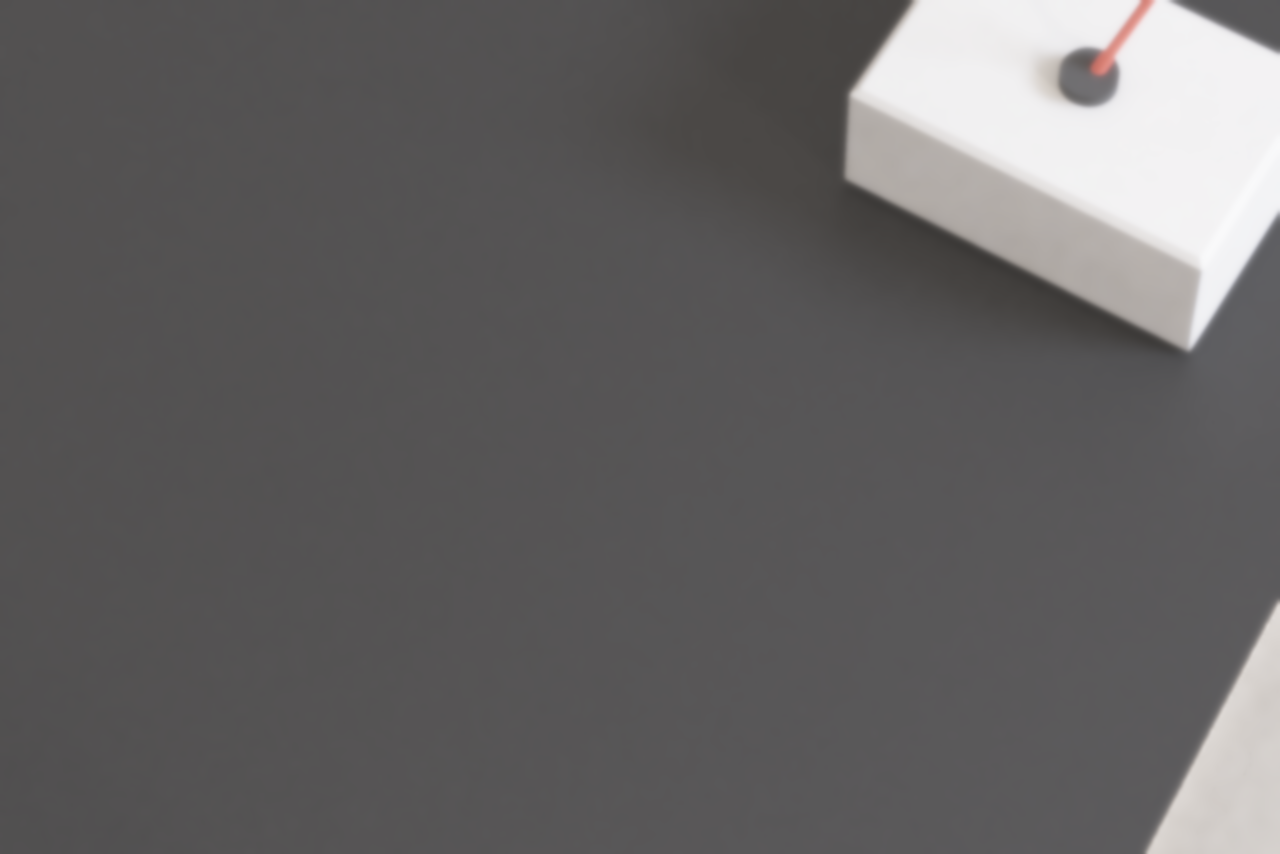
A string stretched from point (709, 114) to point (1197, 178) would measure 14 cm.
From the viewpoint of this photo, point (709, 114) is 134 cm away.
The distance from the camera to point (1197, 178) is 128 cm.
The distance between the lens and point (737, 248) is 132 cm.
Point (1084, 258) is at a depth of 129 cm.
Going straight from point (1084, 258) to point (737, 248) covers 9 cm.
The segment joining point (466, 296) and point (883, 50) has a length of 13 cm.
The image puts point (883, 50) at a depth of 130 cm.
